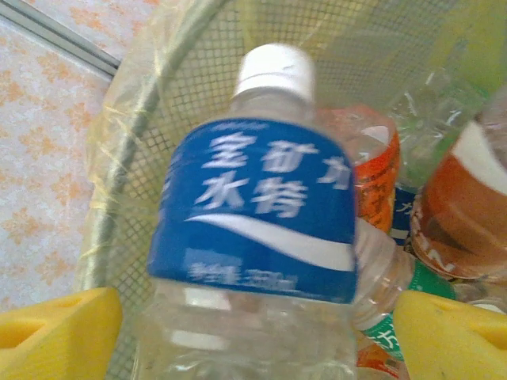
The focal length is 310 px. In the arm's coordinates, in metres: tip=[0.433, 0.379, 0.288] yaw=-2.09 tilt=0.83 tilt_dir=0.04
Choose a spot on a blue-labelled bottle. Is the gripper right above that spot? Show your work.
Blue-labelled bottle: at (257, 229)
Spot straight below the gripper: (257, 303)
Gap right in the image ≈ 0.010 m
Gap up in the image ≈ 0.021 m
Image right, in the arm's axes = (cos(yaw), sin(yaw)) = (cos(-2.09), sin(-2.09)) = (-0.496, -0.868)
Image up, in the arm's axes = (-sin(yaw), cos(yaw)) = (0.868, -0.496)
Move = gap right · image right + gap up · image up = 0.010 · (-0.496, -0.868) + 0.021 · (0.868, -0.496) = (0.013, -0.019) m
New position = tip + move = (0.433, 0.379) + (0.013, -0.019) = (0.446, 0.360) m
Length of the move = √(0.013² + (-0.019)²) = 0.023 m
Lined up (within 0.02 m)? 0.023 ≥ 0.02, so no
